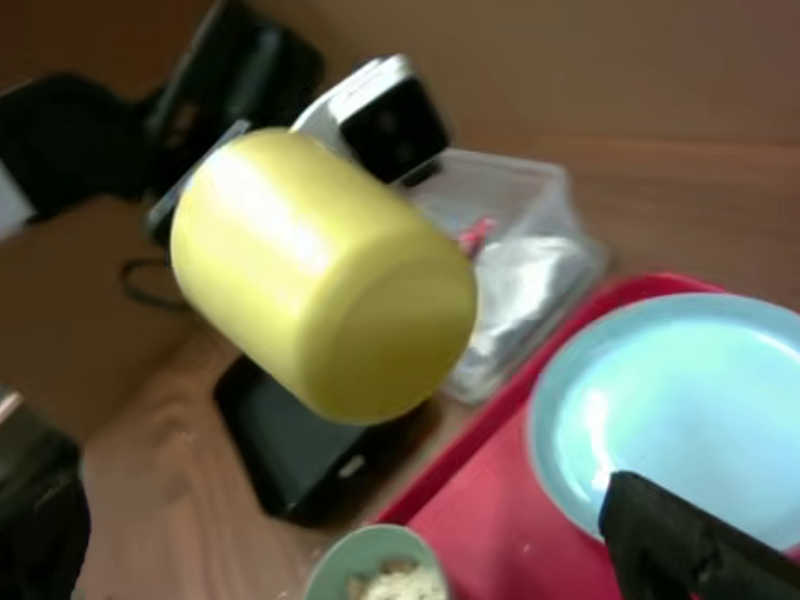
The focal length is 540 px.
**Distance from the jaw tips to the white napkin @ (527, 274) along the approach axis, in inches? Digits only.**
14.2

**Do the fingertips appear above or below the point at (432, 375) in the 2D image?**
below

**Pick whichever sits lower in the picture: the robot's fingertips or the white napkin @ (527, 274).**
the robot's fingertips

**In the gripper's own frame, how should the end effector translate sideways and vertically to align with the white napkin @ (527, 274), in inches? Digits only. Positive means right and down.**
[6.0, 4.0]

